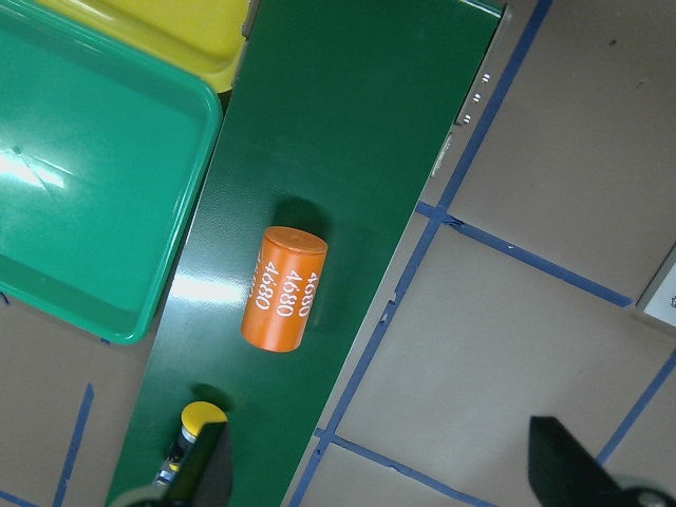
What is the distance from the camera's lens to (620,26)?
369 millimetres

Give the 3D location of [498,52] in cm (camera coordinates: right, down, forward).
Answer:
(12.2, -15.6, 38.1)

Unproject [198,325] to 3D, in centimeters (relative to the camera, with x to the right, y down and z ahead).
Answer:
(-11.4, 5.8, 39.3)

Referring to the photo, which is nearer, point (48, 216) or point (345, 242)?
point (345, 242)

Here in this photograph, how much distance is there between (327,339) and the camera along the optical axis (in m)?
0.383

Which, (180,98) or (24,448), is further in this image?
(24,448)

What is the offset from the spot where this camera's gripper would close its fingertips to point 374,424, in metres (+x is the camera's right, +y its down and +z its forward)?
(0.022, 0.109, 0.320)

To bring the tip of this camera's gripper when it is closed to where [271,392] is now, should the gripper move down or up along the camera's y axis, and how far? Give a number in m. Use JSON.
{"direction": "down", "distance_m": 0.055}

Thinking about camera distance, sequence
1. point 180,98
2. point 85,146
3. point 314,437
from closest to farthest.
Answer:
point 180,98 < point 85,146 < point 314,437

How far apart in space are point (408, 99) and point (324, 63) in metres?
0.061

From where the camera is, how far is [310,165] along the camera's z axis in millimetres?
349

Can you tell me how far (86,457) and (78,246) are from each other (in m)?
0.238

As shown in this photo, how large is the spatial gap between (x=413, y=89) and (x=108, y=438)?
462 mm

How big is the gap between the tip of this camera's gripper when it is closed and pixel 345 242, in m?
0.211

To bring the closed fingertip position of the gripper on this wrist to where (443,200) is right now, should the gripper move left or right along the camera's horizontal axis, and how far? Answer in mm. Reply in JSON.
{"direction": "right", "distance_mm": 75}

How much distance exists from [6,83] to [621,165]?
20.41 inches

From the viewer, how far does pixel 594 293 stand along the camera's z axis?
426 millimetres

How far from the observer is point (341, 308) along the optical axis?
375 mm

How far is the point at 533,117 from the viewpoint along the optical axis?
0.392m

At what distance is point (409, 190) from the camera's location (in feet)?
1.133

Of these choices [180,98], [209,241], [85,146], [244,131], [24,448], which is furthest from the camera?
[24,448]

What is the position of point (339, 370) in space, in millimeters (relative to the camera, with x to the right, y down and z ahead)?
(-1, 92, 389)

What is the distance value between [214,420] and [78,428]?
210mm

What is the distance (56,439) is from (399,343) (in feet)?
1.250

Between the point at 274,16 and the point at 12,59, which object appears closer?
the point at 274,16

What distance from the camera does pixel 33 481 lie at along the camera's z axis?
53.9cm

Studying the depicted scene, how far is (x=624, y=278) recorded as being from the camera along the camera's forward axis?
0.421 m
